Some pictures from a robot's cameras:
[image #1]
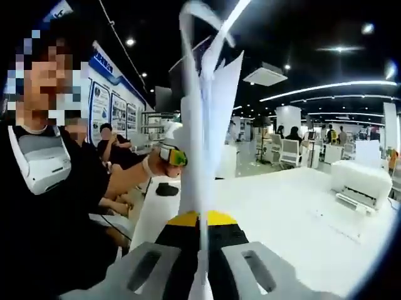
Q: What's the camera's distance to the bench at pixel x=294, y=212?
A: The distance from the camera to the bench at pixel x=294, y=212 is 1.1 feet.
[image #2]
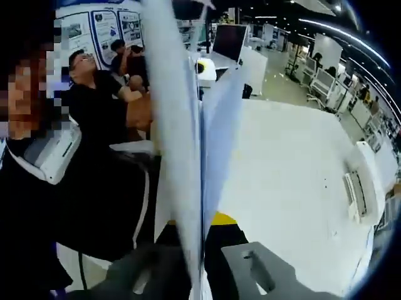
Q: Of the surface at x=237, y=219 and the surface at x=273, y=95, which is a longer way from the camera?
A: Seen from the camera, of the surface at x=237, y=219 and the surface at x=273, y=95 the further one is the surface at x=273, y=95.
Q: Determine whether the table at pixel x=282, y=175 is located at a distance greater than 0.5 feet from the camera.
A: Yes.
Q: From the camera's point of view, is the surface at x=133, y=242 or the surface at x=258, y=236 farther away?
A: Of the pair the surface at x=258, y=236 and the surface at x=133, y=242, the one farther out is the surface at x=133, y=242.
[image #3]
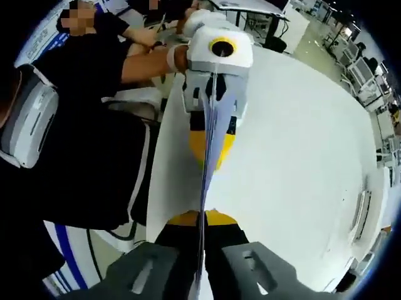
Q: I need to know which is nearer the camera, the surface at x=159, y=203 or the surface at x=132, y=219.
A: For the surface at x=159, y=203 versus the surface at x=132, y=219, closer to the camera is the surface at x=159, y=203.
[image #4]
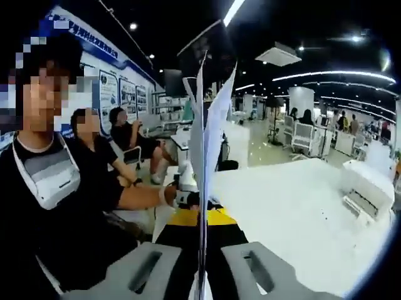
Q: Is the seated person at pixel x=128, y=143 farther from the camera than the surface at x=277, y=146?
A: No.
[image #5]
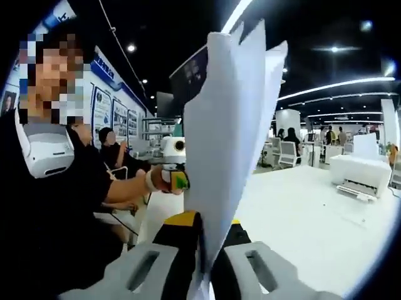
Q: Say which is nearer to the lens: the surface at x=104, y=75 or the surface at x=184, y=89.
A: In this photo, of the surface at x=104, y=75 and the surface at x=184, y=89, the one closer to the camera is the surface at x=184, y=89.
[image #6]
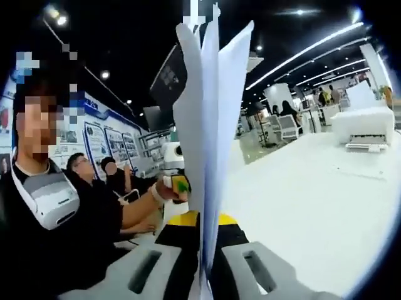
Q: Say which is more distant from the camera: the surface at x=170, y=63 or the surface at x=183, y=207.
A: Comparing the surface at x=183, y=207 and the surface at x=170, y=63, the more distant object is the surface at x=170, y=63.
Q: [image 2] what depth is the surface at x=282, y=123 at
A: The surface at x=282, y=123 appears at a camera distance of 1.7 feet.
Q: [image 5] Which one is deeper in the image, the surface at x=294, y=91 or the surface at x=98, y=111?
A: Depth comparison of the surface at x=98, y=111 and the surface at x=294, y=91: the farther is the surface at x=294, y=91.
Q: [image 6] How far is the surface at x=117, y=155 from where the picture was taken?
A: The z-distance from the camera to the surface at x=117, y=155 is 8.4 feet.
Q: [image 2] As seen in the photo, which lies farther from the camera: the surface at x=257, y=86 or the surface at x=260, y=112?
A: Comparing the surface at x=260, y=112 and the surface at x=257, y=86, the more distant object is the surface at x=257, y=86.
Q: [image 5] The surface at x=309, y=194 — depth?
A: As far as I can tell, the surface at x=309, y=194 is 1.3 feet from the camera.
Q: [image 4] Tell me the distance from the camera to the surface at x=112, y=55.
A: Looking through the camera, the surface at x=112, y=55 is about 4.9 feet away.
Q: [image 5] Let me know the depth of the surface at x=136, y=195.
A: As far as I can tell, the surface at x=136, y=195 is 1.3 feet from the camera.
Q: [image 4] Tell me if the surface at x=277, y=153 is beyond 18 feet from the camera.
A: No.
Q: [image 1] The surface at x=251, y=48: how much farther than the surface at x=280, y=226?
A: Depth-wise, the surface at x=251, y=48 exceeds the surface at x=280, y=226 by 5.4 feet.
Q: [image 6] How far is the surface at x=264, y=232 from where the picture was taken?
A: Looking through the camera, the surface at x=264, y=232 is about 0.7 feet away.
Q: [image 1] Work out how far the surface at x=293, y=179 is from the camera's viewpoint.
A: The image puts the surface at x=293, y=179 at a depth of 2.2 feet.
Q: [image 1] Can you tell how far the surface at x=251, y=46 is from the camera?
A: The camera depth at the surface at x=251, y=46 is 6.2 feet.
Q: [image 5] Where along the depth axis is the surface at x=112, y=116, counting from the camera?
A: Seen from the camera, the surface at x=112, y=116 lies at a depth of 7.4 feet.
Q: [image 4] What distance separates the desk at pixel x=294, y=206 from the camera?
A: The z-distance from the camera to the desk at pixel x=294, y=206 is 1.3 feet.
